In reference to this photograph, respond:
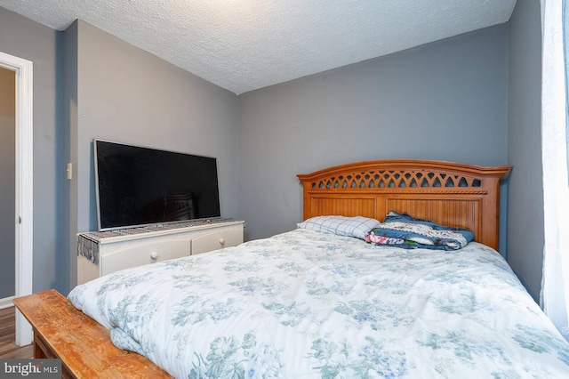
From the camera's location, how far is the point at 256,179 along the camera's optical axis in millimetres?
3287

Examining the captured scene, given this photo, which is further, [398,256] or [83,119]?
[83,119]

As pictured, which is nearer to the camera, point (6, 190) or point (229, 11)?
point (229, 11)

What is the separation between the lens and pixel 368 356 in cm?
57

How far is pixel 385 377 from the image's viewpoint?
0.52 metres

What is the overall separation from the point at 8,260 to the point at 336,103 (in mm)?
3772

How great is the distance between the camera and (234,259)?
1372 mm

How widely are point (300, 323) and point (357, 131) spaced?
7.29ft

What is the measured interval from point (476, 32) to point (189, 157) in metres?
2.84

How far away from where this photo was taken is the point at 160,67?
2.52 m

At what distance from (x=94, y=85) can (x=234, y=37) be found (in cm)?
121

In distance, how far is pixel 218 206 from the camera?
3.07 metres

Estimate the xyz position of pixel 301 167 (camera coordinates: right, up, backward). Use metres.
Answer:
(0.20, 0.25, -2.93)

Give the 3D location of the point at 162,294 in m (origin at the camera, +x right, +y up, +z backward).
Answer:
(-0.44, -0.38, -0.90)

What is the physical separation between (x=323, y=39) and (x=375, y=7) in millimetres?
505

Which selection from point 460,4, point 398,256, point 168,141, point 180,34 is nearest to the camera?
point 398,256

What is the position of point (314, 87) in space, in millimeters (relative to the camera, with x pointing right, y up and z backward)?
(337, 1151, -2848)

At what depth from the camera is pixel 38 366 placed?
82 centimetres

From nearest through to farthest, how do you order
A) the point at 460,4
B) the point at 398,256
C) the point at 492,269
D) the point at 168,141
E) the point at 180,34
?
1. the point at 492,269
2. the point at 398,256
3. the point at 460,4
4. the point at 180,34
5. the point at 168,141

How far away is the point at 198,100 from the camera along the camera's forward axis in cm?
293

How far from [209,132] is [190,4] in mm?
1432

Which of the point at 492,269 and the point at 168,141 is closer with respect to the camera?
the point at 492,269

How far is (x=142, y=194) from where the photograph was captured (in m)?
2.26
